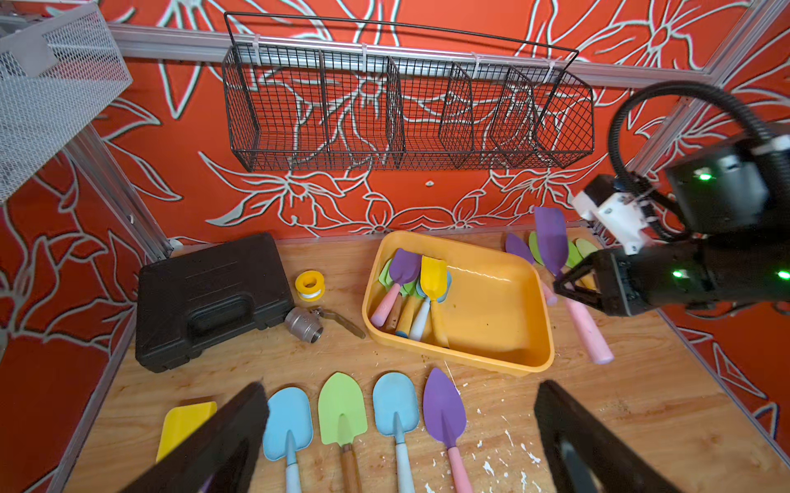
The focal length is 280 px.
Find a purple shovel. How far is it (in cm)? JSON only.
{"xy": [442, 409], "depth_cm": 46.6}
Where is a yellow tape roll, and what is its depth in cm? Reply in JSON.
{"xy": [311, 290], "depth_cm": 56.6}
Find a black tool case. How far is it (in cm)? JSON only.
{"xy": [218, 291], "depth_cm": 49.5}
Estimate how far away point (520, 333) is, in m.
0.583
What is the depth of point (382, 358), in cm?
51.7
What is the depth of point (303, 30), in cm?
41.8
